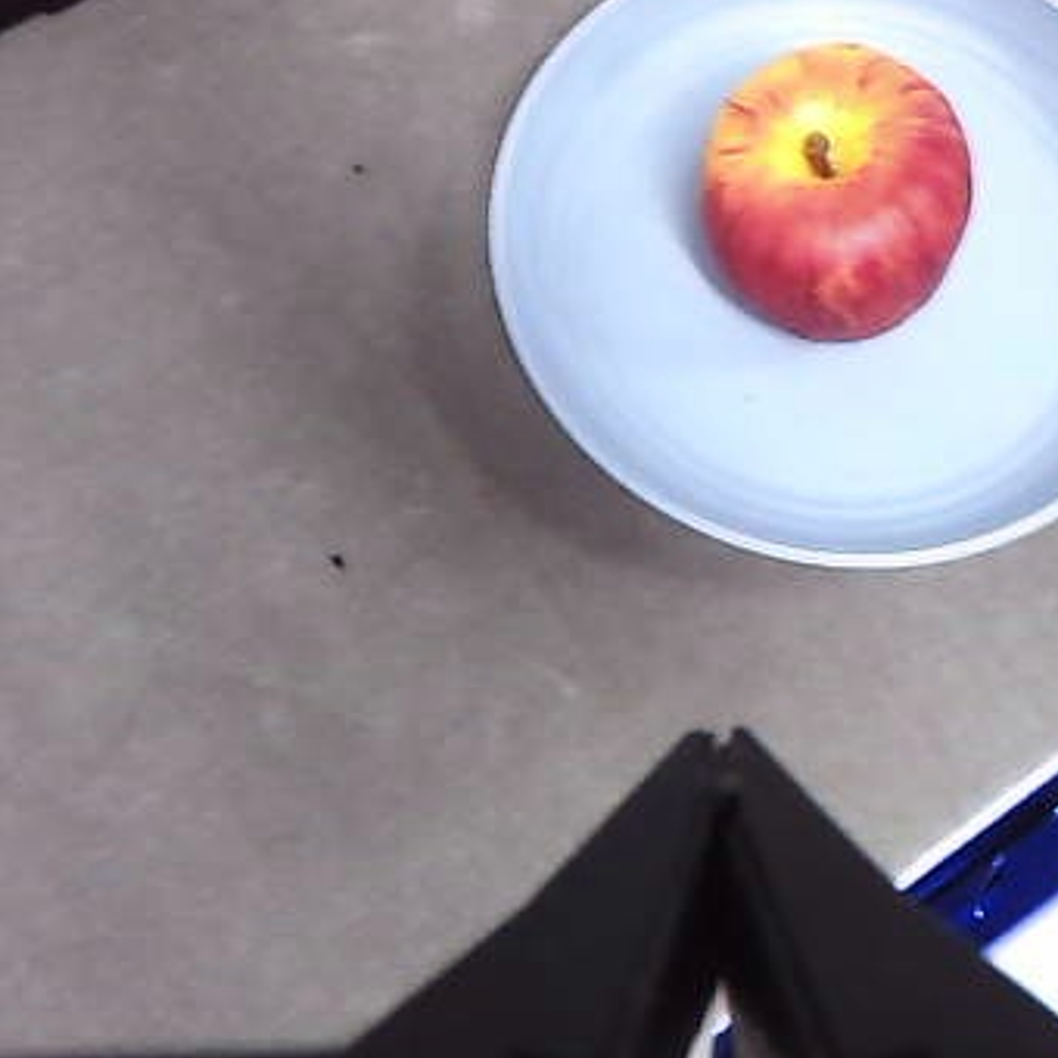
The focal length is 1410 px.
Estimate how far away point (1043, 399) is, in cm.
40.2
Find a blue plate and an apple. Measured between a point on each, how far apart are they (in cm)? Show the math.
Blue plate: pixel (919, 443), depth ≈ 39.6 cm
Apple: pixel (835, 175), depth ≈ 38.0 cm
Gap in the image plane ≈ 7.6 cm
Depth gap = 39.6 − 38.0 = 1.6 cm
Distance = √(gap in the image plane² + depth gap²) = √(7.6² + 1.6²) = 7.8 cm
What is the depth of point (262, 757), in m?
0.366
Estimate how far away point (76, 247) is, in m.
0.411
